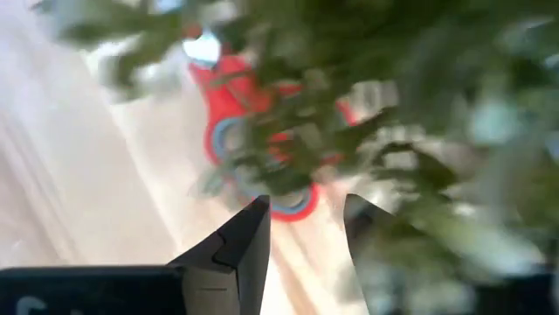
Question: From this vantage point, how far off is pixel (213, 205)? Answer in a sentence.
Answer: Pixel (213, 205) sits 6.1 inches from the camera.

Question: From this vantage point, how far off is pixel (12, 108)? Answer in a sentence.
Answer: Pixel (12, 108) sits 6.1 inches from the camera.

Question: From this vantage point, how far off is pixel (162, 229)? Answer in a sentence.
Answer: Pixel (162, 229) sits 6.1 inches from the camera.

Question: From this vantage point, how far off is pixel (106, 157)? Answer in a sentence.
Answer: Pixel (106, 157) sits 6.1 inches from the camera.

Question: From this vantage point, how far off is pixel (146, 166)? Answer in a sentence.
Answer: Pixel (146, 166) sits 6.1 inches from the camera.

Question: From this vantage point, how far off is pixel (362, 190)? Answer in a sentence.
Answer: Pixel (362, 190) sits 6.1 inches from the camera.

